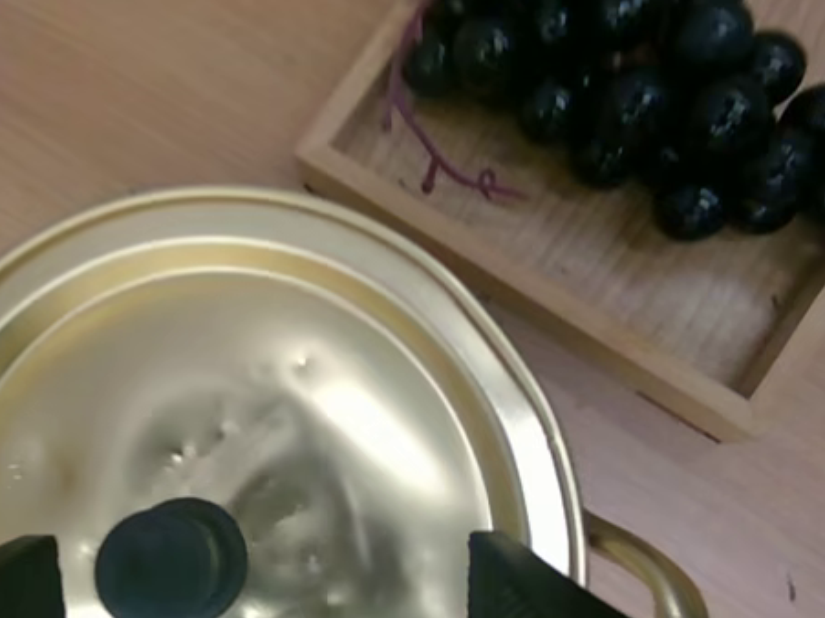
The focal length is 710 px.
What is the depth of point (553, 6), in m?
0.192
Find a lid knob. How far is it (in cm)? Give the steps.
Pixel: (171, 565)
Opposite edges: (95, 581), (246, 550)
Size in pixels = sqrt((246 - 95)^2 + (581 - 550)^2) = 154 px
True size: about 3.2 cm
Distance = focal length * true size / size in pixels = 710 * 3.2 / 154 = 14.8 cm
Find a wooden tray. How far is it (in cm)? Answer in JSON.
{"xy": [712, 324], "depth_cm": 21.7}
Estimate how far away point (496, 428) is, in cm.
15.8
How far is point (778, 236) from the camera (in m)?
0.216
